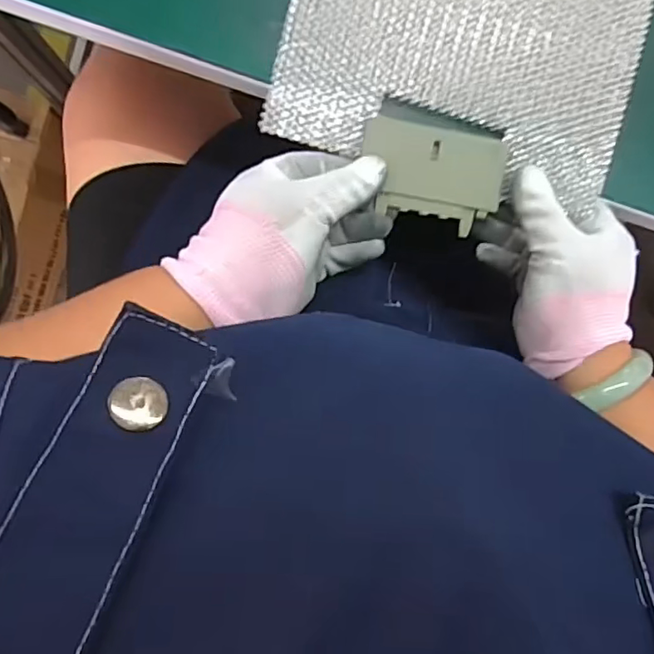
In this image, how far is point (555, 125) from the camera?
1.078ft

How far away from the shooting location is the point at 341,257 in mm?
351

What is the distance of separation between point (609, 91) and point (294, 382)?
26.3cm

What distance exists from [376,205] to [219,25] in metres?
0.140

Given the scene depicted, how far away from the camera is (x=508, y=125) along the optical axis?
334mm

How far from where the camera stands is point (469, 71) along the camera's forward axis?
33.5cm

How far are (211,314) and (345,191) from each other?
0.330 ft

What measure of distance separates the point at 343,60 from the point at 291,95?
0.037 meters

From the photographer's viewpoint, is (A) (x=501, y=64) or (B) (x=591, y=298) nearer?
(B) (x=591, y=298)

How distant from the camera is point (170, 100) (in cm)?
49.0

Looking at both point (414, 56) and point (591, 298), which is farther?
point (414, 56)

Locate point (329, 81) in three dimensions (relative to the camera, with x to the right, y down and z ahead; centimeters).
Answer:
(0.3, -14.1, 33.7)

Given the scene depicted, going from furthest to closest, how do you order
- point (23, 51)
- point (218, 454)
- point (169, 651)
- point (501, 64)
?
point (23, 51)
point (501, 64)
point (218, 454)
point (169, 651)

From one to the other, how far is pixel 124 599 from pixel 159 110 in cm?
44.0

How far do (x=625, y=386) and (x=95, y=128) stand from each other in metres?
0.448

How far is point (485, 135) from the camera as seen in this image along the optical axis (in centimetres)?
33.5

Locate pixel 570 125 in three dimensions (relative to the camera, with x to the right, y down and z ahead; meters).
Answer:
(0.143, -0.117, 0.326)

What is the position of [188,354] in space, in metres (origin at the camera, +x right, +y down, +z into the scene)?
(-0.038, 0.008, 0.160)

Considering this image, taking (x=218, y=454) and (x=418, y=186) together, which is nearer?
(x=218, y=454)

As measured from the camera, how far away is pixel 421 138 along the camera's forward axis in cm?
33.4

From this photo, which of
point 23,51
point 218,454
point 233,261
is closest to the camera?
point 218,454

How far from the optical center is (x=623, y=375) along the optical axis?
1.000 ft

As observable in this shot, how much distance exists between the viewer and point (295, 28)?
1.102ft
